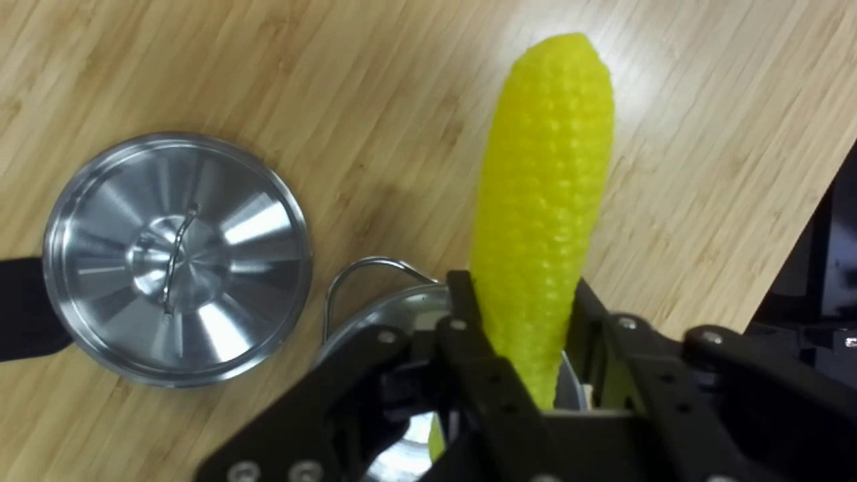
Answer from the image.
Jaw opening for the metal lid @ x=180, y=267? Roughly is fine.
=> 12 cm.
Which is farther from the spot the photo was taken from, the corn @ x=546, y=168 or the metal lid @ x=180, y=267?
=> The metal lid.
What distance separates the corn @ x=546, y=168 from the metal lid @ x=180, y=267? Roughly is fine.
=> 19 cm.
